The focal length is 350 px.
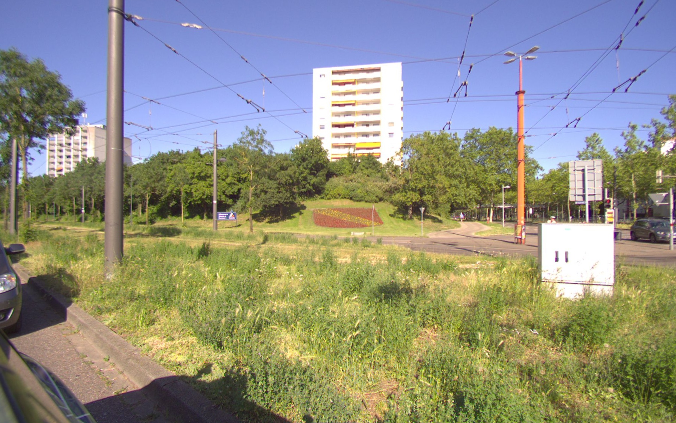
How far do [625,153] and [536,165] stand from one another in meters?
26.1

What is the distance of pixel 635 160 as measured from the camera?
37045mm

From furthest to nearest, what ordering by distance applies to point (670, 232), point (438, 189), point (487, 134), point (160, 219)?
point (487, 134)
point (160, 219)
point (438, 189)
point (670, 232)

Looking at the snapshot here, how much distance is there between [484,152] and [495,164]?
5.21m

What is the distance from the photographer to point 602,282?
20.6ft

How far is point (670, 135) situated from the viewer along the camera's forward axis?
119 ft

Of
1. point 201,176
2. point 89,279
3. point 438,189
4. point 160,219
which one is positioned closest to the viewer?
point 89,279

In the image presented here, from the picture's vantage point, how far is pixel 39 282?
6.98 meters

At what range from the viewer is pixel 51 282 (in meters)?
7.01

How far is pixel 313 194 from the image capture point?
179ft

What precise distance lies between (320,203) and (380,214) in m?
9.54

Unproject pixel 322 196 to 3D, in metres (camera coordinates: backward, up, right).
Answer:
(-54.19, 2.14, -1.54)

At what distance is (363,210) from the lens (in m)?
50.2

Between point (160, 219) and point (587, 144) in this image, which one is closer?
point (587, 144)

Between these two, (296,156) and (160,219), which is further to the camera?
(160,219)

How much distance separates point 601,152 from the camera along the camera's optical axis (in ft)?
171

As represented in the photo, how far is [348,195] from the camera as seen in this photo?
53945 mm

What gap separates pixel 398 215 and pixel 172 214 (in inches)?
1693

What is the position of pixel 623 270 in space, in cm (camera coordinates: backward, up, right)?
(-633, -105, 523)

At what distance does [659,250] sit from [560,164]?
5530cm

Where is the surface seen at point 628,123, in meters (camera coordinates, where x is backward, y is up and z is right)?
(-45.02, 10.73, 37.94)

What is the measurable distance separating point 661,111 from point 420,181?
25.3m

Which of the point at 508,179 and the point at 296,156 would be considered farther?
the point at 508,179
